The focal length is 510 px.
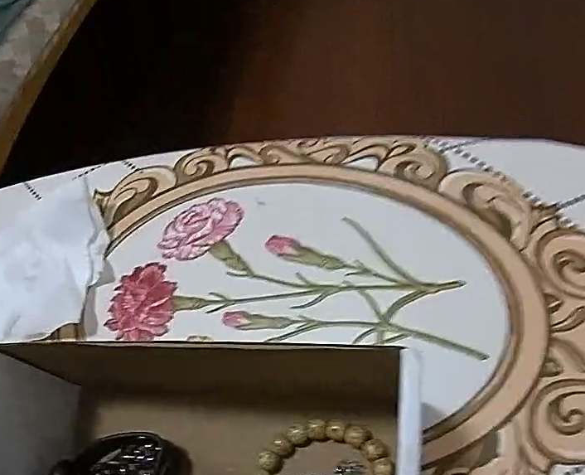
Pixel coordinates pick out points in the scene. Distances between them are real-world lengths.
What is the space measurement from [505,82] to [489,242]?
0.776 meters

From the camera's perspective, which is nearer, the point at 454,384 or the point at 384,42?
the point at 454,384

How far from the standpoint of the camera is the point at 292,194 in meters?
0.277

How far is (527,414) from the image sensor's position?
7.48 inches

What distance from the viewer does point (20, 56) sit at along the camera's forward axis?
21.34 inches

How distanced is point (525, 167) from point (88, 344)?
0.226 metres

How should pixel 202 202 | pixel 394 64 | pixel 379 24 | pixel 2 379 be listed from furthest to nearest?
pixel 379 24, pixel 394 64, pixel 202 202, pixel 2 379

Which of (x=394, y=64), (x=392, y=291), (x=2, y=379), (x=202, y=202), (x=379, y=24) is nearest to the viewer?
(x=2, y=379)

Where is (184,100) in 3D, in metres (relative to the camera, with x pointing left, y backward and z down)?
(0.226, -1.049, -0.298)

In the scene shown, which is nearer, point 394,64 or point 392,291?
point 392,291

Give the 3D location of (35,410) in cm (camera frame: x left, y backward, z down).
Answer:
(12.3, -21.0, 7.5)

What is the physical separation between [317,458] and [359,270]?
0.090 metres

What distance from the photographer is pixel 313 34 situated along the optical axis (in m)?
1.066

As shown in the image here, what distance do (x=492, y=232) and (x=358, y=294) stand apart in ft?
0.240

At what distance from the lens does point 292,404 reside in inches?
8.27

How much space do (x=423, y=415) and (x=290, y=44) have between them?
0.999 m

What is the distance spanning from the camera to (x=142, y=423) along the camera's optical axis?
22.9 centimetres

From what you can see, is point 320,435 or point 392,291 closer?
point 320,435

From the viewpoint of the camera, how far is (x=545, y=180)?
0.804 ft

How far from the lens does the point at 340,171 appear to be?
0.907 feet

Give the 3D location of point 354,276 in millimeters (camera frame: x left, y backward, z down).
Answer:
(-29, -243, 18)

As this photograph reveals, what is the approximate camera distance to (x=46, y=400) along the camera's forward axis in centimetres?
21.9

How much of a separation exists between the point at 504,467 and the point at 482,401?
0.098 ft
